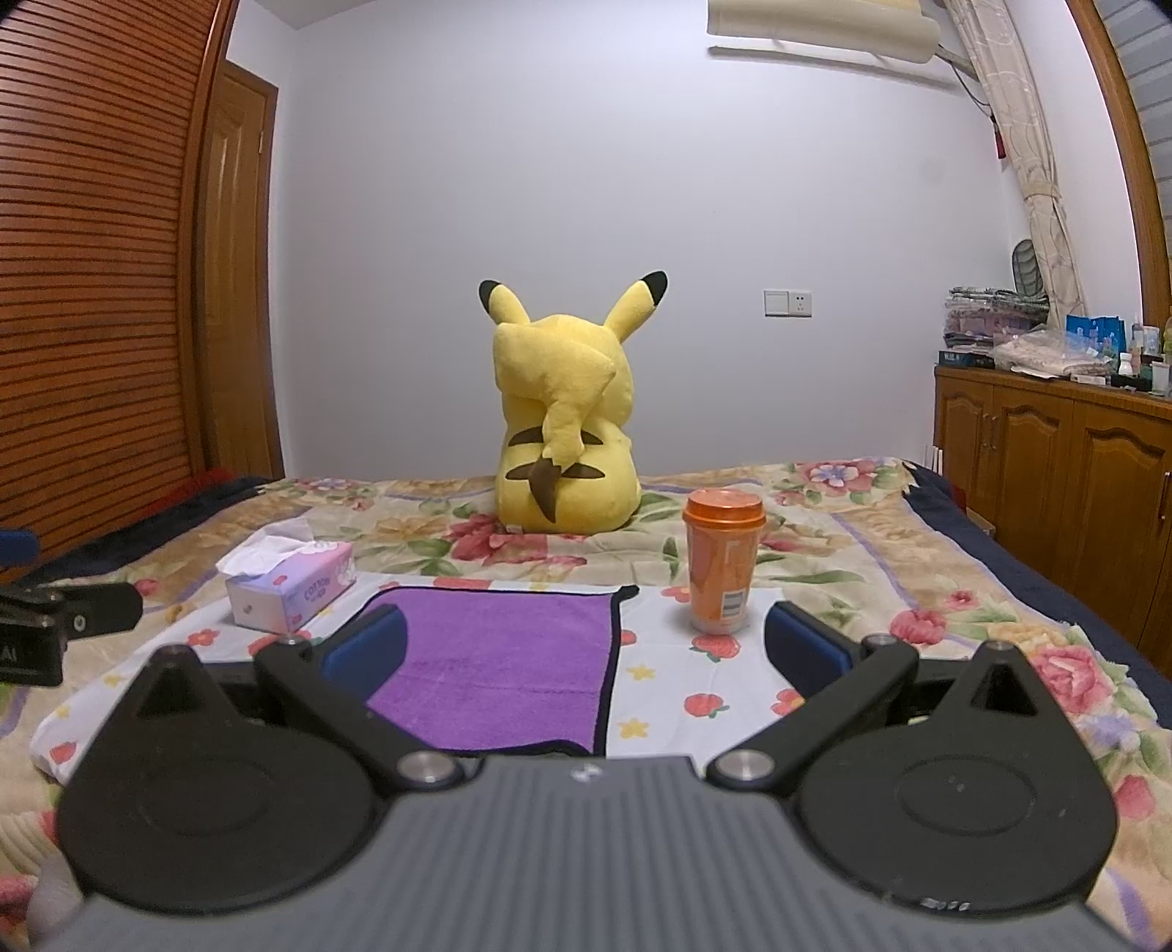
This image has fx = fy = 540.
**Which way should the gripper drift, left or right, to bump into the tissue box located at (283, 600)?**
left

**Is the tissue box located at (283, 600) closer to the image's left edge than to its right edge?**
yes

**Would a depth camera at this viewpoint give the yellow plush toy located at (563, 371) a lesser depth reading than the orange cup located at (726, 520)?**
no

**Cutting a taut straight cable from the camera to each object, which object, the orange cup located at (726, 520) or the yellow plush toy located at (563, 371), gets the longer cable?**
the yellow plush toy

